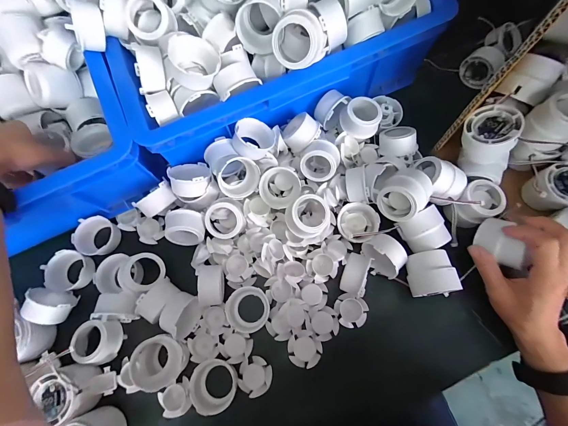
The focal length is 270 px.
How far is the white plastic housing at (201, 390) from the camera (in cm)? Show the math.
Edges: (213, 358), (213, 415)
Actual span: about 6.7 cm
Span in the image = 415 - 358 = 57 px
Distance = focal length * actual span / span in the image = 270 * 6.7 / 57 = 31.7 cm
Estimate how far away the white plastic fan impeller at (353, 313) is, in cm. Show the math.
Edges: (349, 293), (349, 328)
Actual span: about 4.4 cm
Span in the image = 328 - 293 = 35 px
Distance = focal length * actual span / span in the image = 270 * 4.4 / 35 = 33.9 cm
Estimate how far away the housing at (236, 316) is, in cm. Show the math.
Edges: (247, 286), (247, 333)
Actual span: about 6.1 cm
Span in the image = 333 - 286 = 47 px
Distance = focal length * actual span / span in the image = 270 * 6.1 / 47 = 35.0 cm
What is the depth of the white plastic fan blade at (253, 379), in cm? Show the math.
Edges: (254, 355), (254, 398)
Actual span: about 5.1 cm
Span in the image = 398 - 355 = 43 px
Distance = focal length * actual span / span in the image = 270 * 5.1 / 43 = 32.0 cm
